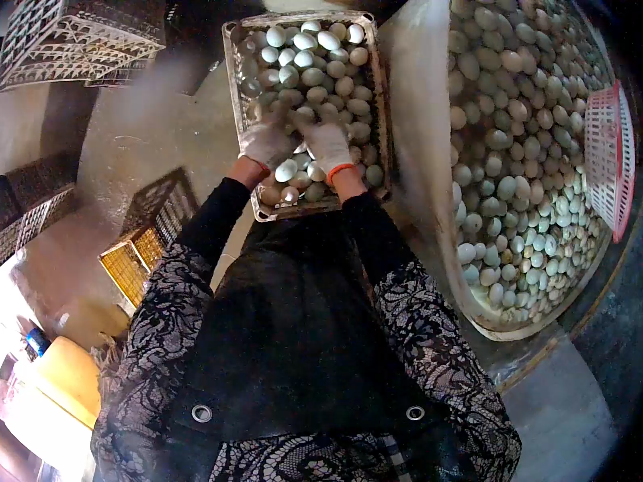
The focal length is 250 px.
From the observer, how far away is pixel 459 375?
0.181m

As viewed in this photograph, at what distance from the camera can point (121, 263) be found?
105.3cm

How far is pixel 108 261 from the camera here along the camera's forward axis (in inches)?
38.53

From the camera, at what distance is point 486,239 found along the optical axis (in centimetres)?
43.6

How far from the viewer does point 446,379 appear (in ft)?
0.597

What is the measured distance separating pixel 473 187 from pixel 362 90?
1.003ft

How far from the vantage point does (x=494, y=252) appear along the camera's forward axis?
0.457 meters

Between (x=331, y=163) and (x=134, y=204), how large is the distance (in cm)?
124.8

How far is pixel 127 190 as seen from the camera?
100.7cm

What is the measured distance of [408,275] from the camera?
31.8 cm

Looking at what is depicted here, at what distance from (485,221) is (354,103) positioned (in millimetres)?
364

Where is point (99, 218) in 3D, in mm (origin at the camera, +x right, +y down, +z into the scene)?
(-1337, -150, 1042)

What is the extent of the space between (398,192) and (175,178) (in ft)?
3.460

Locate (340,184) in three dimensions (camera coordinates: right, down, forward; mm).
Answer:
(31, -89, 381)

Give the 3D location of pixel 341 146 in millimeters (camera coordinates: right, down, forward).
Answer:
(36, -154, 379)

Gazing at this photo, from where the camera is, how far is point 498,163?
37.8cm
